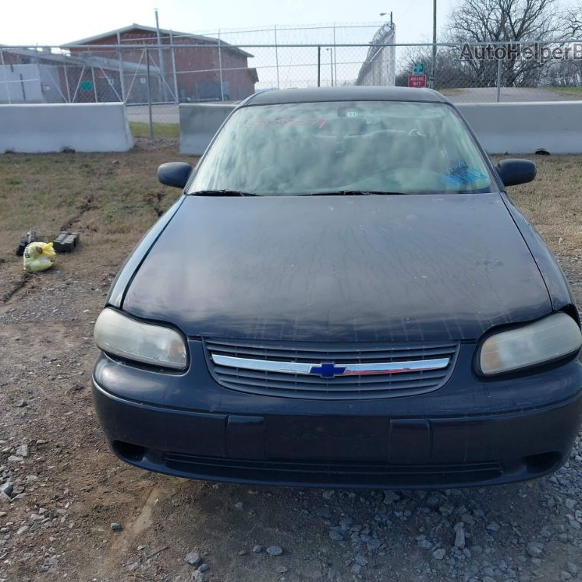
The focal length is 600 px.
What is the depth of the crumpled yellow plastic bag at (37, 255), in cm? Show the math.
Endpoints: (22, 256), (56, 256)
Real span ≈ 29.0 cm
Span in pixels = 56 − 22 = 34 px
Distance from the camera = focal length × real span / span in pixels = 600 × 29.0 / 34 = 511.8 cm
